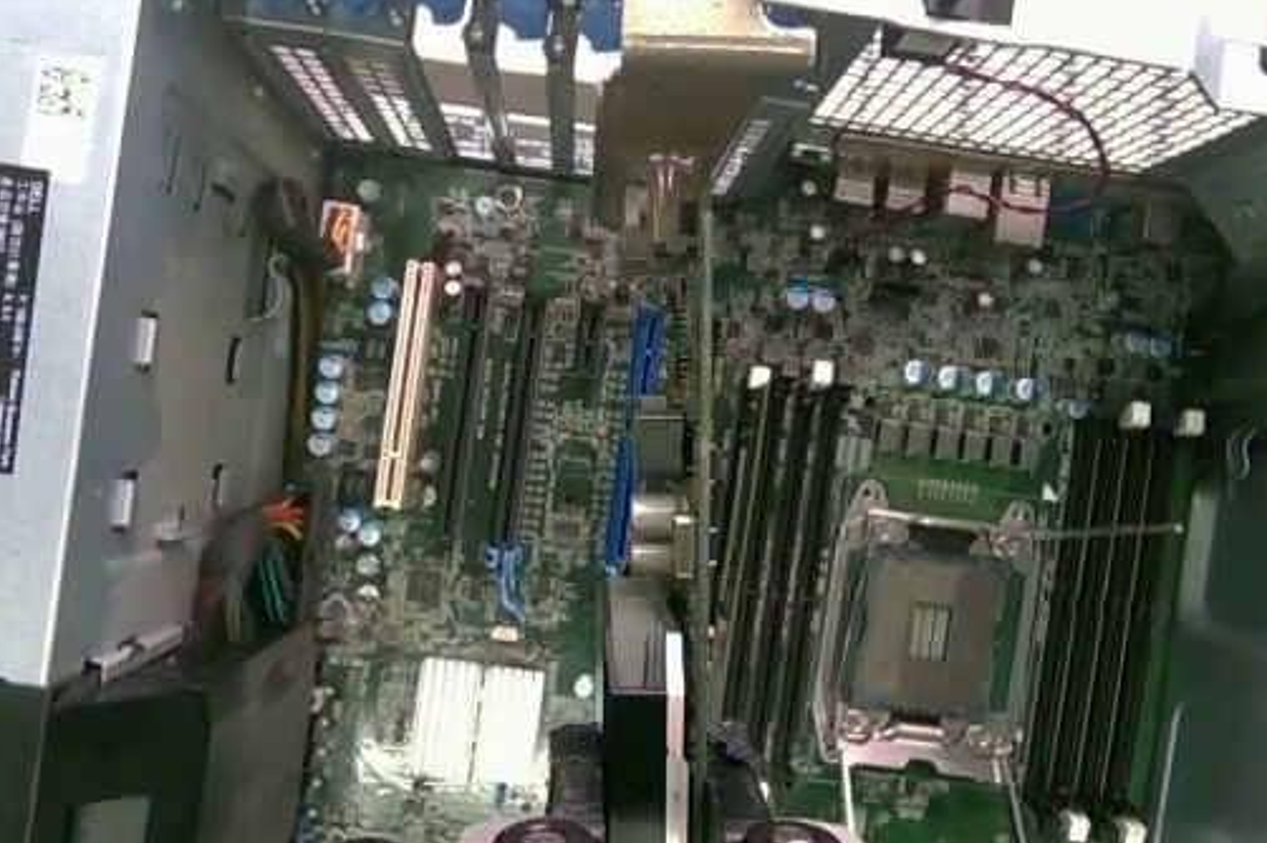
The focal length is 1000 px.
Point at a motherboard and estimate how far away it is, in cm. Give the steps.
Pixel: (945, 382)
Opposite edges: (310, 491), (1175, 532)
Size in pixels = √((1175 − 310)² + (532 − 491)²) = 866 px
Actual size ≈ 29.1 cm
Depth = focal length × actual size ÷ size in pixels = 1000 × 29.1 ÷ 866 = 33.6 cm
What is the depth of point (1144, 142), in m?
0.293
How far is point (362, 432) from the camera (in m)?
0.351
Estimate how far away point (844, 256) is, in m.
0.356
